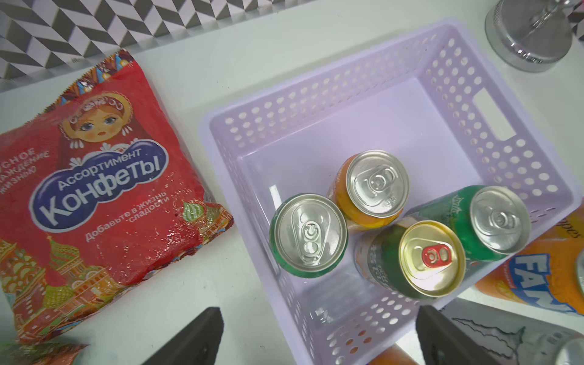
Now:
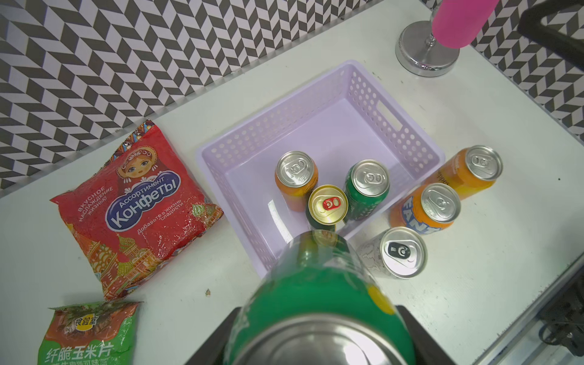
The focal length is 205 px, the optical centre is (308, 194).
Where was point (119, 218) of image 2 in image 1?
[54, 208]
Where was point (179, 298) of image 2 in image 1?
[150, 342]
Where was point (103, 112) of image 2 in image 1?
[50, 24]
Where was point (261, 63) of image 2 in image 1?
[301, 3]
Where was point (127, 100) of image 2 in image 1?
[92, 13]
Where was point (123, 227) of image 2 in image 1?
[60, 225]
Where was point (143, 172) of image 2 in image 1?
[107, 135]
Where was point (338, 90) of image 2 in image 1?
[415, 63]
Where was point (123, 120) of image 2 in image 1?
[85, 45]
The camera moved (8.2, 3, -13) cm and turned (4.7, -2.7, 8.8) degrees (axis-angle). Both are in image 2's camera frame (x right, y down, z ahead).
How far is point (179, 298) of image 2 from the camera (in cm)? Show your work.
In image 1: (150, 342)
Lens distortion: small, but non-square pixels can throw off triangulation
Depth by eye ~ 35.0 cm
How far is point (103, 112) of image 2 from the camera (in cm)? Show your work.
In image 1: (50, 24)
Lens distortion: small, but non-square pixels can throw off triangulation
Depth by eye ~ 42.0 cm
